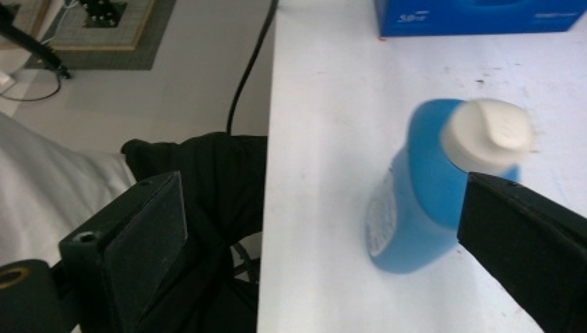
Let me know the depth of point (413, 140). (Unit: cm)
About 15.7 centimetres.

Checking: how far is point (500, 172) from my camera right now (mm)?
It's about 125 millimetres away.

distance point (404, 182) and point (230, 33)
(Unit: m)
About 1.405 metres apart.

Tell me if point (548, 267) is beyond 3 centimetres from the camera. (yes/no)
yes

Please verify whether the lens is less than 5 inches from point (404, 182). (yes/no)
no

